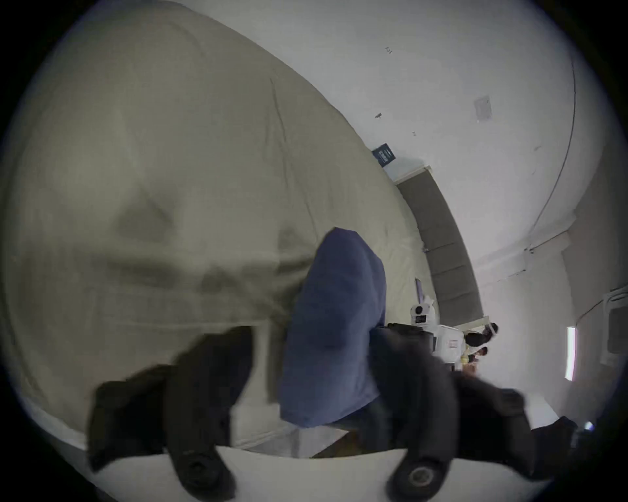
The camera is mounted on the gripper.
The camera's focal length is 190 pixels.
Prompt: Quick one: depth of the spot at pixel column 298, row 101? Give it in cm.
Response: Estimated at 38.0 centimeters.

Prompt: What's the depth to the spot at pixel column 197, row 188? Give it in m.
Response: 0.127 meters from the camera.

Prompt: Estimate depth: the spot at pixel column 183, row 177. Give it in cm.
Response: 11.9 centimeters.

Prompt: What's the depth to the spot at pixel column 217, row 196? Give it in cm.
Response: 14.1 centimeters or so.

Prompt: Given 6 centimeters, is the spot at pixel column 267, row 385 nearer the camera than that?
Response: no

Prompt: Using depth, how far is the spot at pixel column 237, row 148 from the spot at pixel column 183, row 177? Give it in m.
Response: They're about 0.080 meters apart.

